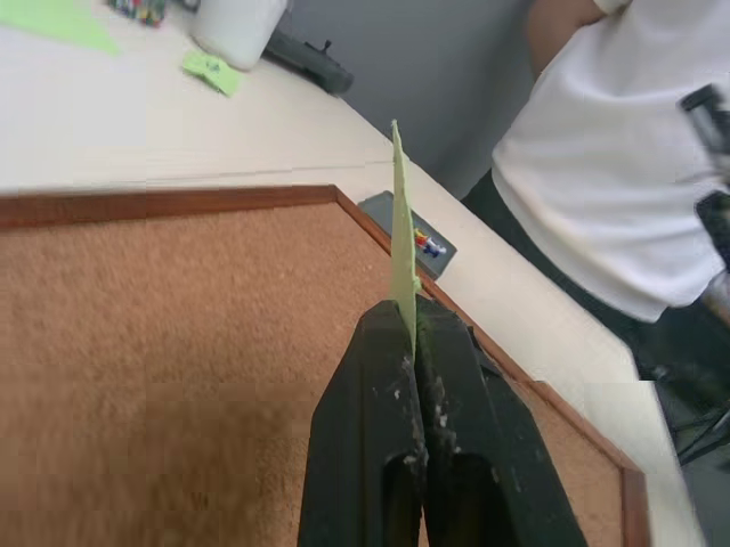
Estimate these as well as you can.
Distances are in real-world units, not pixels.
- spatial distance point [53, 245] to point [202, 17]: 38.6 cm
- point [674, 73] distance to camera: 51.6 cm
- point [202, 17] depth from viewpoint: 44.6 cm
